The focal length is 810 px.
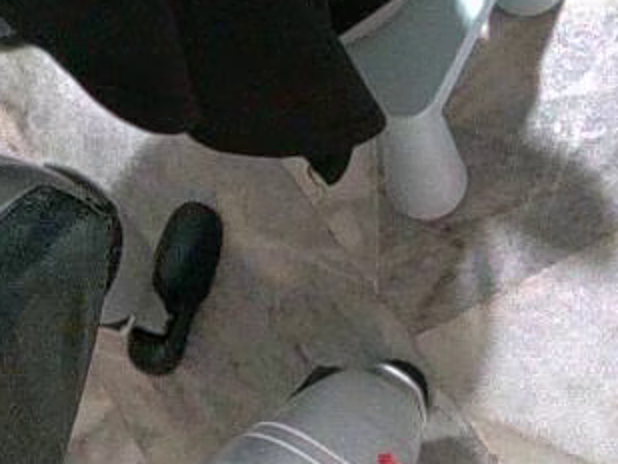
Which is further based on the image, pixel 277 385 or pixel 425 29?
pixel 277 385

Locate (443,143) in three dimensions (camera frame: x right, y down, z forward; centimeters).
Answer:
(10.8, -7.2, 65.7)

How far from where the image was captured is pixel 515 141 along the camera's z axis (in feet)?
2.539

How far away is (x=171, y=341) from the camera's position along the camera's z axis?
0.781 m

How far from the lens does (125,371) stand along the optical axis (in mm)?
822

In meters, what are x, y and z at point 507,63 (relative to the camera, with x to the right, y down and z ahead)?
(0.193, -0.164, 0.785)

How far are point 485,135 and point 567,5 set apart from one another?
5.96 inches

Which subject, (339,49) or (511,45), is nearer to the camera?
(339,49)

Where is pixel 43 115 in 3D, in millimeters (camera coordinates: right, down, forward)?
(-291, -127, 878)

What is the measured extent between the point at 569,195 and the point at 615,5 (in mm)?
192

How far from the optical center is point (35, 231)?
8.3cm

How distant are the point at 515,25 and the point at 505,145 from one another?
0.399ft

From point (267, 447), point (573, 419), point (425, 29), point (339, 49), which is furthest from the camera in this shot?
point (573, 419)

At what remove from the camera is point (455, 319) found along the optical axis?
30.02 inches

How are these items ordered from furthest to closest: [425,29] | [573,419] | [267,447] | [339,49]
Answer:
[573,419] > [425,29] > [339,49] > [267,447]

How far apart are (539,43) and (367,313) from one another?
31.1cm

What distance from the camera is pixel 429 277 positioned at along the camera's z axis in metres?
0.773

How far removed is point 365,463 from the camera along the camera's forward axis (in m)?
0.324

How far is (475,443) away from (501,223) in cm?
20.4

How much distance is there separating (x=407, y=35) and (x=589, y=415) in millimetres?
386

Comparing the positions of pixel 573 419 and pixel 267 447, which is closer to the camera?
pixel 267 447

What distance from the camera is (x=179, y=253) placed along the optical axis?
2.575 feet

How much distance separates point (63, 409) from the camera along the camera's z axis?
89 mm
